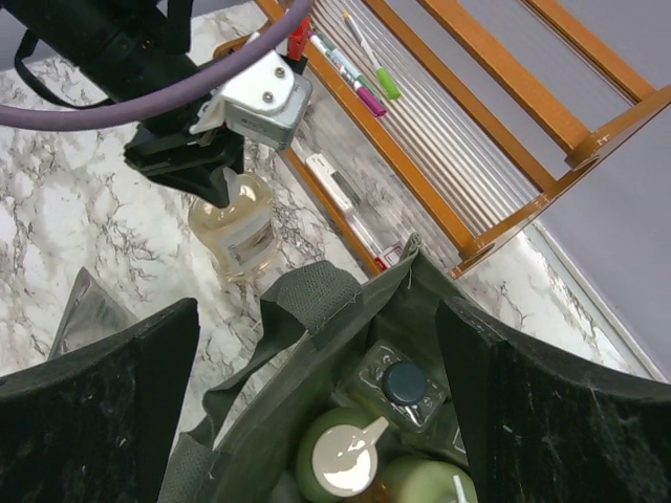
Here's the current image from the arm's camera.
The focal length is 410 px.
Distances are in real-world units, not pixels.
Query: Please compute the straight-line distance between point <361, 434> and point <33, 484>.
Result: 26.7 cm
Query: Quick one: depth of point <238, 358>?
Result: 49.4 cm
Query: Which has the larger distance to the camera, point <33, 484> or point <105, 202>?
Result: Point <105, 202>
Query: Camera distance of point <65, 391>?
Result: 7.4 cm
